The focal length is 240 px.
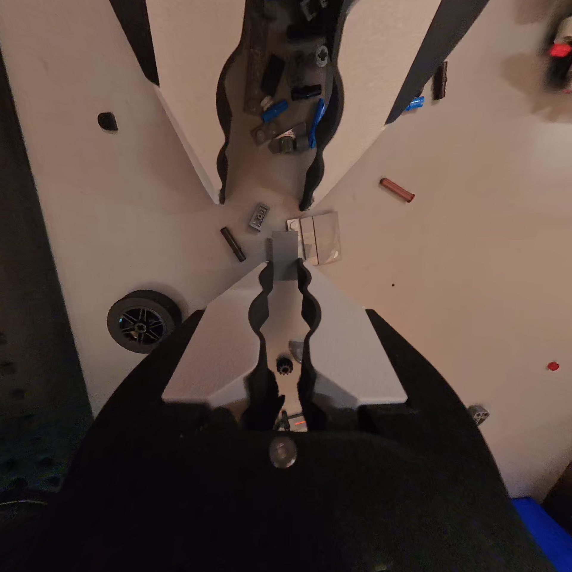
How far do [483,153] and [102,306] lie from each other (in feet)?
0.883

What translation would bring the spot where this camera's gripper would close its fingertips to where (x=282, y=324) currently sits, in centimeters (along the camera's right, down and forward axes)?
(-0.3, 4.4, 3.0)

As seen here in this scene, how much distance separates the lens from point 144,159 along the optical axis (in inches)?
5.40

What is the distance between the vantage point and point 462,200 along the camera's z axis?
0.161 meters

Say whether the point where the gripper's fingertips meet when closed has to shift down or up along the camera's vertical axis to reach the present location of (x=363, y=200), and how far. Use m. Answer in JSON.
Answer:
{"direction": "up", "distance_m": 0.040}

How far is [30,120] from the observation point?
0.414 ft

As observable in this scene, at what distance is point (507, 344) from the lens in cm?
20.8

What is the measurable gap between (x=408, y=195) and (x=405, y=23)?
0.097 m

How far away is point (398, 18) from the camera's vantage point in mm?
67

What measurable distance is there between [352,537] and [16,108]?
21.7cm

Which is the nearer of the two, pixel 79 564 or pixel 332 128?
pixel 79 564

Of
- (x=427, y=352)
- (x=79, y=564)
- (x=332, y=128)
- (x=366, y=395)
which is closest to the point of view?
(x=79, y=564)

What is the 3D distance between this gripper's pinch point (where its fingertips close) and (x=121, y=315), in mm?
111

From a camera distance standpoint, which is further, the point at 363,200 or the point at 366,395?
the point at 363,200

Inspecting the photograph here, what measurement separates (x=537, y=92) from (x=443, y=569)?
0.228 meters

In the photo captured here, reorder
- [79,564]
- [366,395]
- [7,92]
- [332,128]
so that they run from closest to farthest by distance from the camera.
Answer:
[79,564] < [366,395] < [332,128] < [7,92]

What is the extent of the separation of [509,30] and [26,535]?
0.376 m

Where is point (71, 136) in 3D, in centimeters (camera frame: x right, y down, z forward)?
(-11.6, -8.1, 13.0)

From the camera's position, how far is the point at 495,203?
164mm

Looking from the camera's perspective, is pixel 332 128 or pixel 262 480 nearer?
pixel 262 480

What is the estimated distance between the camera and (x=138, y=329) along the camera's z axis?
0.157 m

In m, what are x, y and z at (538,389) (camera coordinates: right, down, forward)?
(0.243, 0.100, 0.231)

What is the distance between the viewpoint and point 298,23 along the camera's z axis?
0.399 ft

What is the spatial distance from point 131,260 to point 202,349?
0.114m

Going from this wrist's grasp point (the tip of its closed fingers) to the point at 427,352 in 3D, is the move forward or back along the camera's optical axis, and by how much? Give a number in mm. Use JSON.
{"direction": "forward", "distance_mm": 52}

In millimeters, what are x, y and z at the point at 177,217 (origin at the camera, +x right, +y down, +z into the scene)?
(-68, -43, 150)

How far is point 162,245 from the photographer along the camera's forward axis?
0.508 feet
